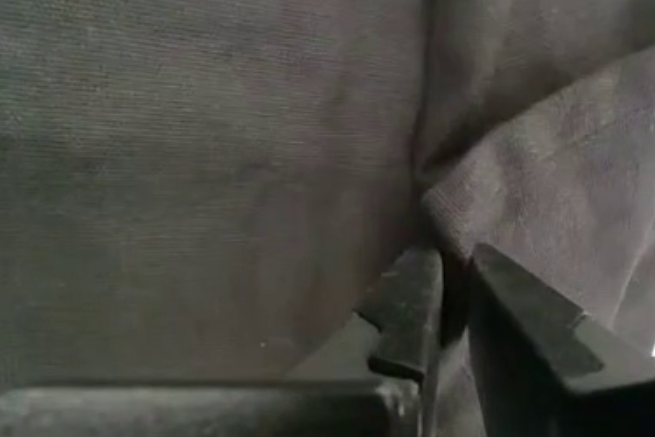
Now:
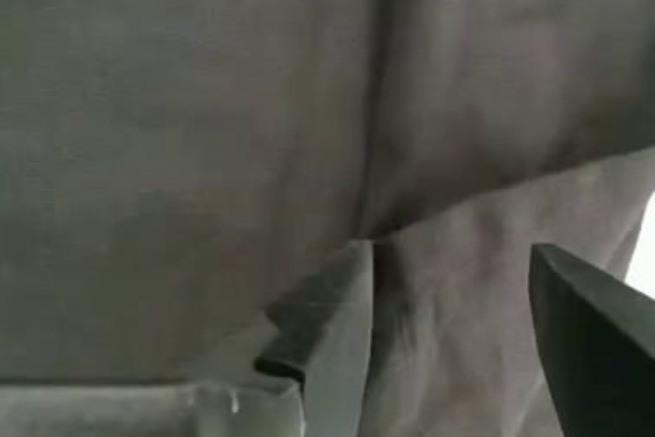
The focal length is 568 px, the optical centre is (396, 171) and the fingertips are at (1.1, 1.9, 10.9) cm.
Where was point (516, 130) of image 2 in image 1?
[582, 38]
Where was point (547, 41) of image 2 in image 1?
out of view
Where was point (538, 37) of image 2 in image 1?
out of view
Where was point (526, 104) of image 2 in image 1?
[593, 10]
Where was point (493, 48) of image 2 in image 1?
out of view
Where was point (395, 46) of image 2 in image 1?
out of view
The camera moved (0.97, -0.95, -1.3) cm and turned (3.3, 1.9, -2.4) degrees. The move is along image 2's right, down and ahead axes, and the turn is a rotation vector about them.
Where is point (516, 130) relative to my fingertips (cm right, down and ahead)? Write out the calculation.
Same point in image 1: (582, 38)
Lens distortion: small
Without the rotation = (582, 38) rotated by (-3.3, -1.9, 2.4) degrees = (564, 81)
Parallax in y = 81 - 130 = -49 px
Pixels from centre = 81 - 171 = -90 px
Depth = (focal length × move down - pixels from centre × move ahead) / parallax = (568 × (-0.95) - (-90) × (-1.3)) / (-49) = (-539.6 - 117) / (-49) = -656.6 / (-49) = 13.4 cm
Right of the camera = (x - centre x) × depth / focal length = (516 - 396) × 13.4 / 568 = 2.8 cm
Down from the camera = (y - centre y) × depth / focal length = (130 - 171) × 13.4 / 568 = -1.0 cm
From the fingertips = (right, down, depth) - fingertips = (2.8, -1.0, 13.4) - (1.1, 1.9, 10.9) = (1.7, -2.9, 2.5) cm
Between the fingers? no
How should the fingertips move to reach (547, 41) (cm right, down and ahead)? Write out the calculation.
Same point in image 1: out of view, so can't triangulate
Depth by eye ≈ 13.2 cm
Right of the camera = (x - centre x) × depth / focal length = (547 - 396) × 13.2 / 568 = 3.5 cm
Down from the camera = (y - centre y) × depth / focal length = (41 - 171) × 13.2 / 568 = -3.0 cm
From the fingertips = (right, down, depth) - fingertips = (3.5, -3.0, 13.2) - (1.1, 1.9, 10.9) = (2.4, -4.9, 2.3) cm
Between the fingers? no
